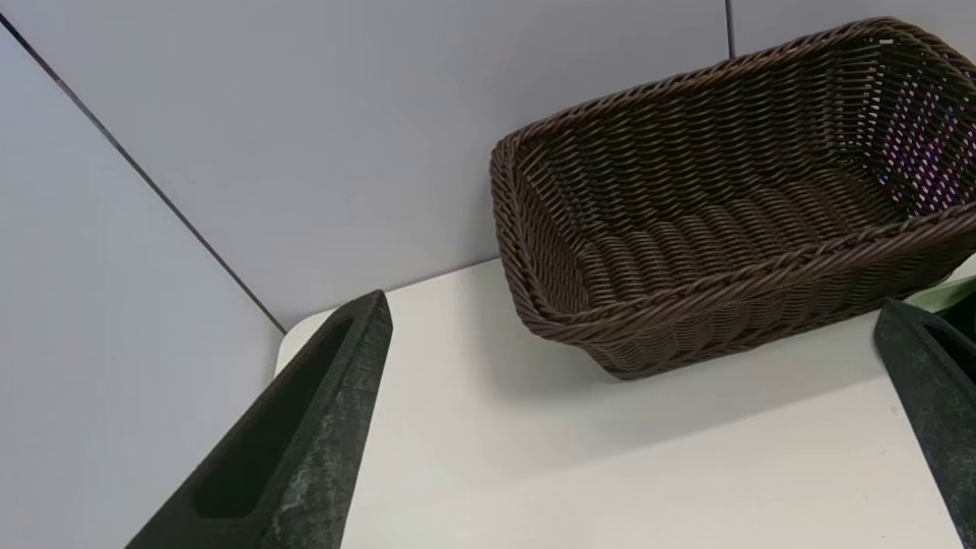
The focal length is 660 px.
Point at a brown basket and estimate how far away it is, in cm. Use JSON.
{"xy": [745, 198], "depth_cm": 49.9}
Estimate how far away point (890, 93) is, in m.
0.44
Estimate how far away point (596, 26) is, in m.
0.42
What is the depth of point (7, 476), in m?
0.29
